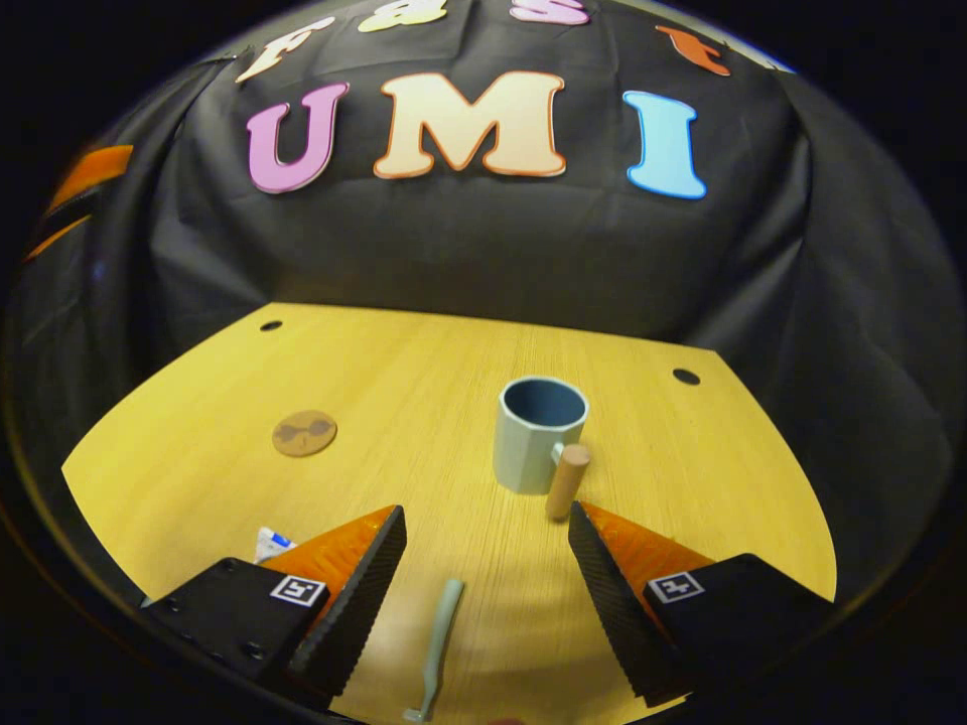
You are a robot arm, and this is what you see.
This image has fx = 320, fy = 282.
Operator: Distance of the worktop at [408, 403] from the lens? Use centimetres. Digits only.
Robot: 41
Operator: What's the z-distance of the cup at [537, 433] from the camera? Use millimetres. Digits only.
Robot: 244
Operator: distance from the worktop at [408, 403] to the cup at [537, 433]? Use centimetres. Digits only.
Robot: 22
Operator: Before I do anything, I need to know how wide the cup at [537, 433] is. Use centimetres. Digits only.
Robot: 7
